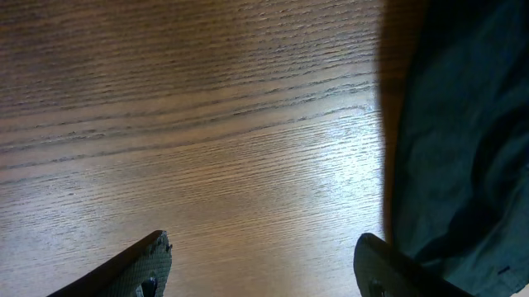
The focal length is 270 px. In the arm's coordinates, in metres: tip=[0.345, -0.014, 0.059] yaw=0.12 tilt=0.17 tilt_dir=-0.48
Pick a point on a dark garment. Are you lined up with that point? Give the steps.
Dark garment: pixel (459, 209)
Going straight down, the gripper lands at: (246, 150)
Error right in the picture ~ 0.134 m
Error up in the picture ~ -0.041 m
Picture right, in the arm's axes = (cos(yaw), sin(yaw)) = (cos(0.12), sin(0.12)) = (0.993, 0.120)
Picture up, in the arm's axes = (-sin(yaw), cos(yaw)) = (-0.120, 0.993)
Move = error right * picture right + error up * picture up = 0.134 * (0.993, 0.120) + (-0.041) * (-0.120, 0.993) = (0.138, -0.025) m
Target = tip + move = (0.345, -0.014) + (0.138, -0.025) = (0.483, -0.039) m
Distance to move = sqrt(0.138**2 + (-0.025)**2) = 0.140 m
Lined up (within 0.02 m)? 0.140 >= 0.02, so no
